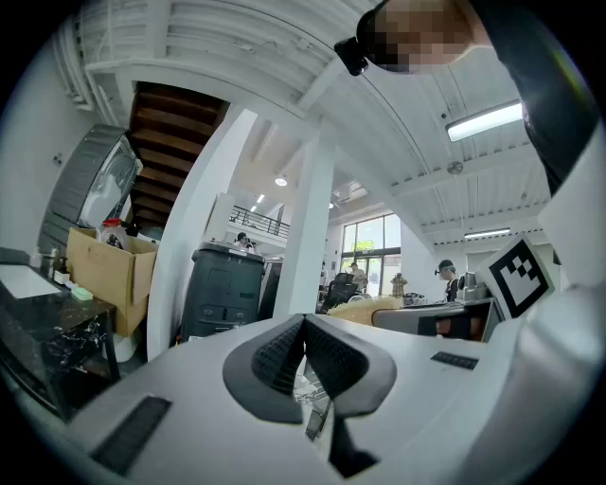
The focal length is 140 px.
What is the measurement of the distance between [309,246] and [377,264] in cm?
552.7

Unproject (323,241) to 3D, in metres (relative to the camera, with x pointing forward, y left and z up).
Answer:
(1.035, -0.147, 0.023)

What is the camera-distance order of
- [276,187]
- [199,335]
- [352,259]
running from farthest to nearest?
[352,259] > [276,187] > [199,335]

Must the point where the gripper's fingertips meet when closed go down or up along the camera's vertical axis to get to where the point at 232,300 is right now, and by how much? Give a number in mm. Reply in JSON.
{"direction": "down", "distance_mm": 355}

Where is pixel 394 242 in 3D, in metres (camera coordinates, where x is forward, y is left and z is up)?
(5.219, -3.683, 0.053)

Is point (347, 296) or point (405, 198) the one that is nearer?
point (347, 296)

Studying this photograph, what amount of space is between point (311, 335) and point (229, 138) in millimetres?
1665

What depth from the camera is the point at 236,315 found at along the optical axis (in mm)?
932

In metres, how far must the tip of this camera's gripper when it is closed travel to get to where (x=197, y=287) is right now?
1.05

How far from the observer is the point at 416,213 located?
269.5 centimetres

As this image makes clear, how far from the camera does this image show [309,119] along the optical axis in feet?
3.90

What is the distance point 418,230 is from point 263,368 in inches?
158.92

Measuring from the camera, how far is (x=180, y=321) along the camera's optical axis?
1.11m

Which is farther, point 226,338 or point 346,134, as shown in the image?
point 346,134

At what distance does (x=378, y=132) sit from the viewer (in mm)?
1286

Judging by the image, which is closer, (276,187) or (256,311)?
(256,311)

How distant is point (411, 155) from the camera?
1441 mm

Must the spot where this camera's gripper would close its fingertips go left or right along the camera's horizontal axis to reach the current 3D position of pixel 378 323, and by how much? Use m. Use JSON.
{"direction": "right", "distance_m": 0.082}

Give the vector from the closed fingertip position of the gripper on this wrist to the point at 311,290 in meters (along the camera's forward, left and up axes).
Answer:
(0.823, -0.051, -0.256)

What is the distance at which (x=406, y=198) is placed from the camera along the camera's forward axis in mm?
2300

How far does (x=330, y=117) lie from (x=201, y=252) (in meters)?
1.82

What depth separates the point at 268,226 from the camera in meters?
6.24

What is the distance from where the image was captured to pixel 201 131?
115.7 cm

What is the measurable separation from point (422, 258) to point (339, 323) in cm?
597.5

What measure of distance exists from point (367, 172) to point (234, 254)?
1.88 metres

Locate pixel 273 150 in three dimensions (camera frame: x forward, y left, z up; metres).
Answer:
(3.380, 0.801, 2.519)

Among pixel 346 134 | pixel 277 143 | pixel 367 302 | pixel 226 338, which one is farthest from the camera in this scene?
pixel 277 143
